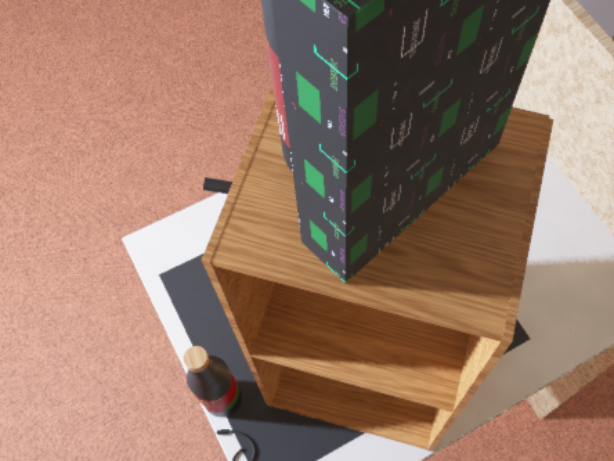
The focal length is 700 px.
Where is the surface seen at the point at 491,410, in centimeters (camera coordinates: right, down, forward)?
(29.2, 28.4, 107.5)

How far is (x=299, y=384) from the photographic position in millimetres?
1102

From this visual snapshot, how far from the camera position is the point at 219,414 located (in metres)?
1.072

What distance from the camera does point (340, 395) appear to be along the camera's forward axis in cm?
109.1

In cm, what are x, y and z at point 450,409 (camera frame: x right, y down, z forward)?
(16.8, 20.9, 80.1)

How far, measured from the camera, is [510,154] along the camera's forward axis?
0.630 meters

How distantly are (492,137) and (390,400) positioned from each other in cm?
59.2

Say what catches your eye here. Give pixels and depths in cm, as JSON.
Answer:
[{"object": "bottle", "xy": [212, 382], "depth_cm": 95.1}, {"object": "box", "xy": [405, 53], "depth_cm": 37.0}]

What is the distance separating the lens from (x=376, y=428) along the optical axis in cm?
106.5

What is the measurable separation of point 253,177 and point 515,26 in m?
0.268

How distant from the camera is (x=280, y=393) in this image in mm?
1097

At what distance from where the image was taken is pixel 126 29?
2.629 meters

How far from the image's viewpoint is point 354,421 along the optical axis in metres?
1.071
